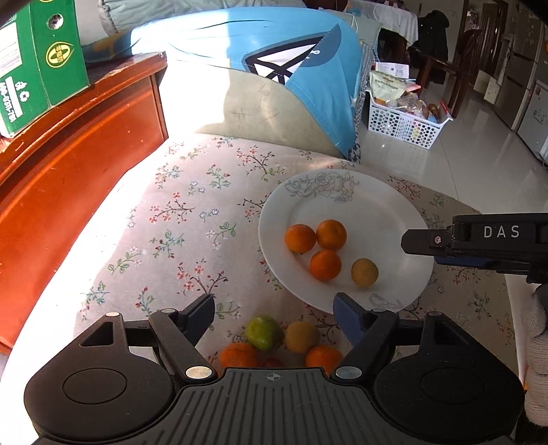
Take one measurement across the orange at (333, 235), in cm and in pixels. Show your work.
Actual size ≈ 3.2 cm
Opposite edges: (315, 232), (346, 237)
Size in pixels = √((346 - 315)² + (237 - 232)²) = 31 px
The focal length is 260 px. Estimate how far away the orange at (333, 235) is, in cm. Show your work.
Distance = focal length × actual size / size in pixels = 260 × 3.2 / 31 = 26.8 cm
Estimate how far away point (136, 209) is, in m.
0.305
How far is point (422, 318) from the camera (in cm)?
22.5
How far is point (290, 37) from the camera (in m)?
0.253
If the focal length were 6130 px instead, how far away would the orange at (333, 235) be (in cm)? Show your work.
Distance = focal length × actual size / size in pixels = 6130 × 3.2 / 31 = 632.8 cm
